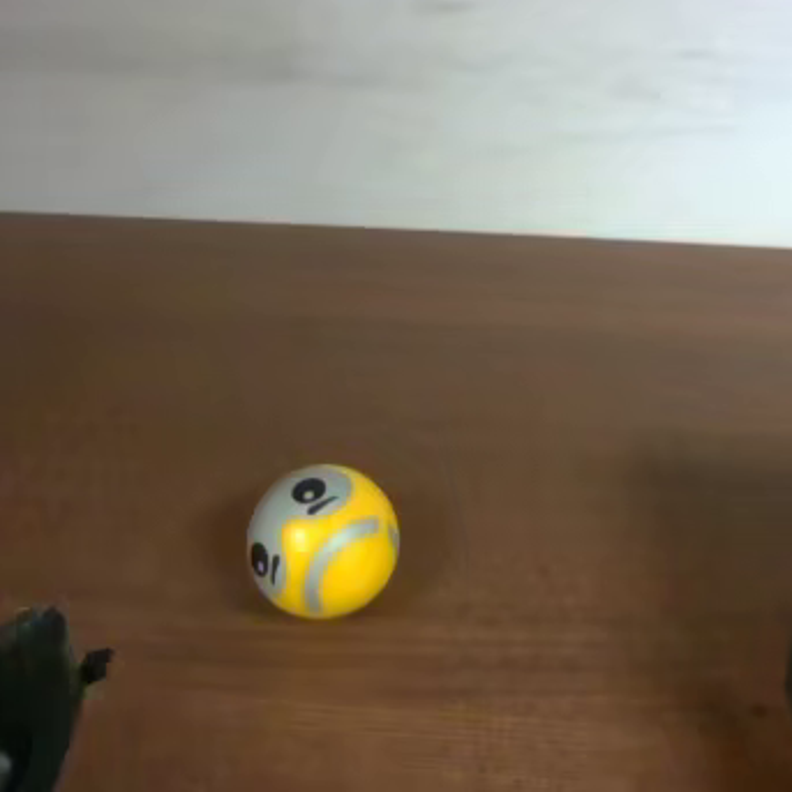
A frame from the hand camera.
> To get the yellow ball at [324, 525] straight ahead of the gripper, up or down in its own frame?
down
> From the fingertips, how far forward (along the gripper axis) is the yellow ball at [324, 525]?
around 15.2 centimetres
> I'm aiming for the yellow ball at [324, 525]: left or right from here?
left
